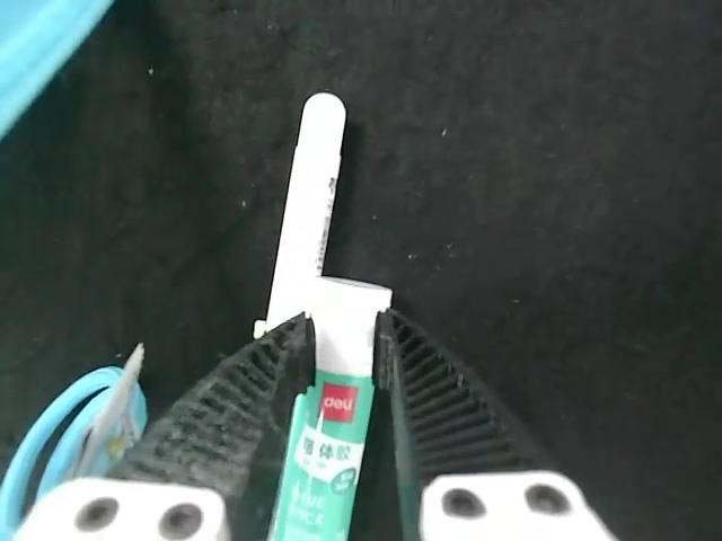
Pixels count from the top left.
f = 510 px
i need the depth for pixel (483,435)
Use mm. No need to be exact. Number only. 90
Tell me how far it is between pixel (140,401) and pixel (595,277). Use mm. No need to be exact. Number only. 136
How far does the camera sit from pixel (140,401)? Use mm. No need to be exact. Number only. 157
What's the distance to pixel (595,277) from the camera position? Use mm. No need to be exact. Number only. 136
